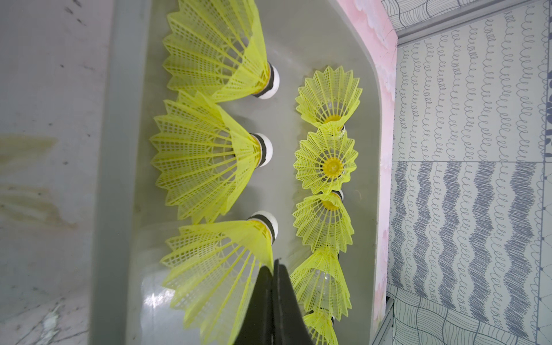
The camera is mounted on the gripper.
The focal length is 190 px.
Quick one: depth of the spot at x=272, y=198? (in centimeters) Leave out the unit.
18.8
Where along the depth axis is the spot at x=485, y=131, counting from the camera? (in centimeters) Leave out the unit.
45.7
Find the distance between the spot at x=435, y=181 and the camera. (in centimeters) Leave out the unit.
51.9
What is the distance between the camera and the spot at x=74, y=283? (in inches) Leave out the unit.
3.7
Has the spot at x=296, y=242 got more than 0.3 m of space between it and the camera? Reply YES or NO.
NO.
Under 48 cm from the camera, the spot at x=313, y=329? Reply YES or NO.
YES.
